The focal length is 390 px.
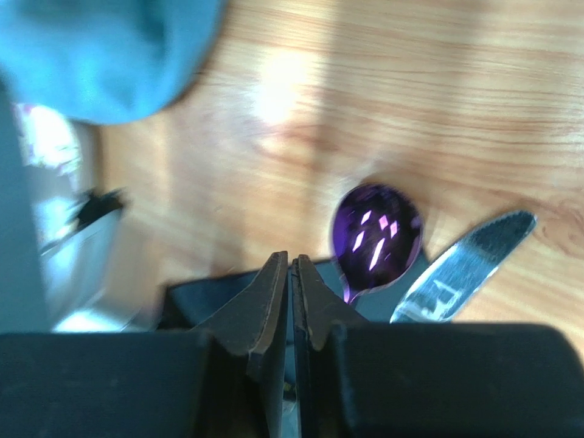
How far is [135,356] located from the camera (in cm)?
3.3

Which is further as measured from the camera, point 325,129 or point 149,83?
point 149,83

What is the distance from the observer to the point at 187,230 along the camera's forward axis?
0.794 ft

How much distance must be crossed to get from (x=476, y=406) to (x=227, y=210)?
0.648 feet

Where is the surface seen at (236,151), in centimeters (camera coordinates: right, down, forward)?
(-2.8, -3.5, 20.0)

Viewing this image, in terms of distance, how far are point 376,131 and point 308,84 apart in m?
0.036

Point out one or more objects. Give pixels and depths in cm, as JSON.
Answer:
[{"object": "napkin", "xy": [121, 61], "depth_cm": 18.6}, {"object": "purple spoon bowl", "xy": [376, 236], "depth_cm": 15.8}, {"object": "silver serrated blade", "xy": [465, 267], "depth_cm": 16.0}]

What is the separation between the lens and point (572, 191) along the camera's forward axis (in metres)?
0.135

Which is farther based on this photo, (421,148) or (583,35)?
(421,148)

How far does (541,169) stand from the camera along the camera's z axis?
0.449 feet

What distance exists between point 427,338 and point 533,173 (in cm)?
13.1

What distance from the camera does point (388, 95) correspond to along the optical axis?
0.153m

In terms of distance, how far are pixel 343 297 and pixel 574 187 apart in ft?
0.352

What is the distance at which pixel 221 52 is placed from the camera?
0.183 meters

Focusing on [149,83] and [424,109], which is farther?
[149,83]

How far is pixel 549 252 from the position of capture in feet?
0.478

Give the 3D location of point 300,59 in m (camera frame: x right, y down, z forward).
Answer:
(0.004, -0.067, 0.165)

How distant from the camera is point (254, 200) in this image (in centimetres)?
20.6
